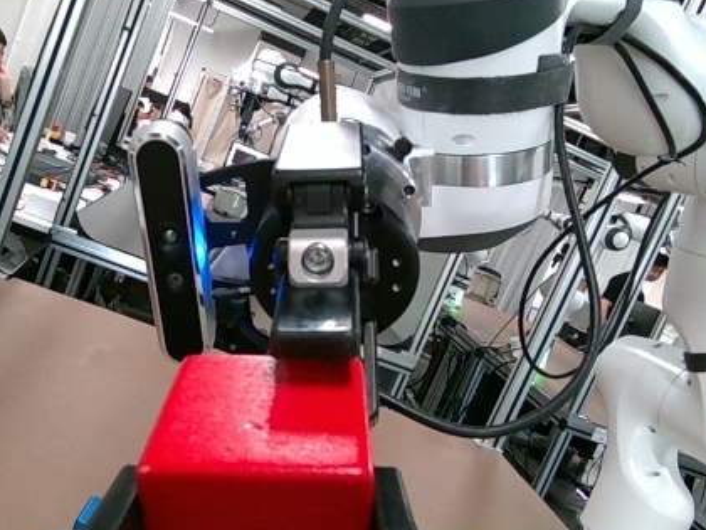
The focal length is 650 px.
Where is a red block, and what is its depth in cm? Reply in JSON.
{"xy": [254, 473], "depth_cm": 13.2}
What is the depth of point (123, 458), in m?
0.854
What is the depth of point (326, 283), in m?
0.171
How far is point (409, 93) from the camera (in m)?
0.381
